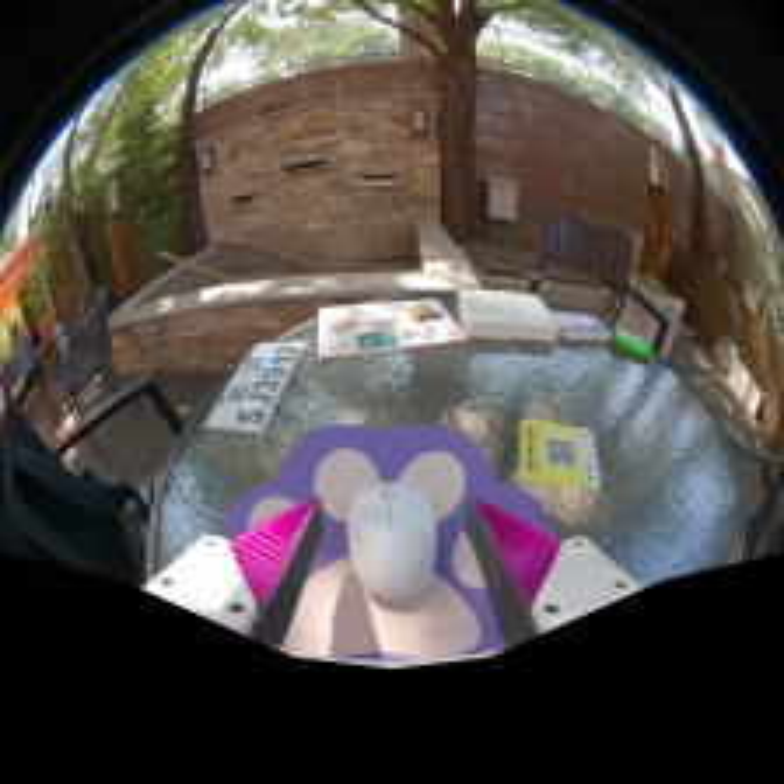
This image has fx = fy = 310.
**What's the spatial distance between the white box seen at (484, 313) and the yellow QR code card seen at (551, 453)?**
approx. 242 mm

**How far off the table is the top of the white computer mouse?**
approx. 45 mm

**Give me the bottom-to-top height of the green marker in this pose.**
approx. 22 mm

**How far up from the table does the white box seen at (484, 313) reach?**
approx. 31 mm

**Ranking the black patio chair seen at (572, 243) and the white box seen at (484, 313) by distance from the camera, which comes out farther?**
the black patio chair

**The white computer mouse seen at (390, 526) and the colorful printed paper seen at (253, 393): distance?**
approx. 249 mm

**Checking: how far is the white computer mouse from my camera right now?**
approx. 183 mm

